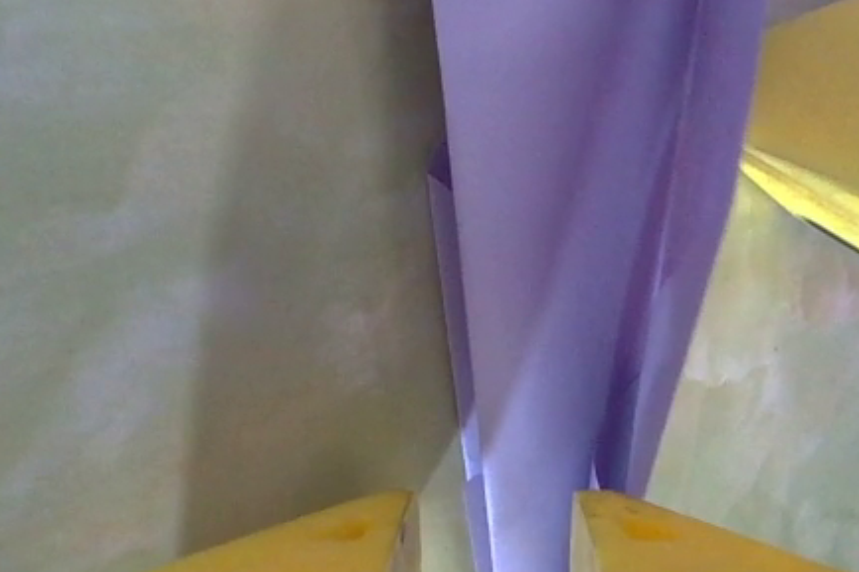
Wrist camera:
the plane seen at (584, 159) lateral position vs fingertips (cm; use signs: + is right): +1
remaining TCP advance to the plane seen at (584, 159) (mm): 23
